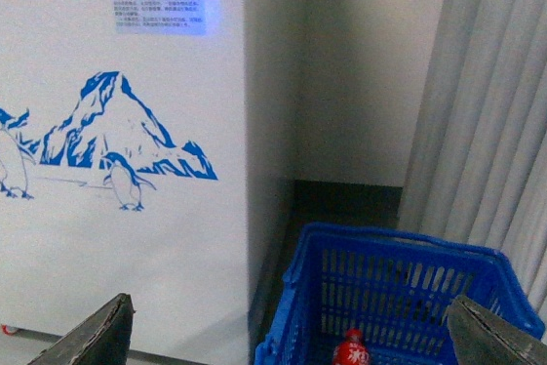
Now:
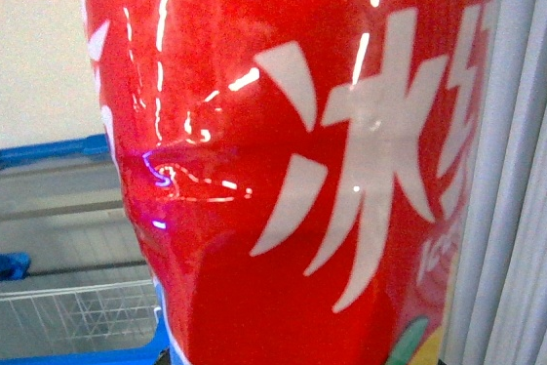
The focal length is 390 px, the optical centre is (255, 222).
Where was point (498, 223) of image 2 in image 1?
out of view
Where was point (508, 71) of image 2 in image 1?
out of view
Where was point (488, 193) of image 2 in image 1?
out of view
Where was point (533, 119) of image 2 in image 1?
out of view
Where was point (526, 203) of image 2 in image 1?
out of view
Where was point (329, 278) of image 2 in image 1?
out of view
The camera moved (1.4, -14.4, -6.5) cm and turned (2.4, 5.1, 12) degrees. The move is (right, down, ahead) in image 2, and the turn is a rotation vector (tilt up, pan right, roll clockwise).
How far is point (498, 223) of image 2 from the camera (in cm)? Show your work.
In image 1: out of view, so can't triangulate
Depth by eye ≈ 44.4 cm
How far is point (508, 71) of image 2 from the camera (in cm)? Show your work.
In image 1: out of view, so can't triangulate
Depth by eye ≈ 37.6 cm
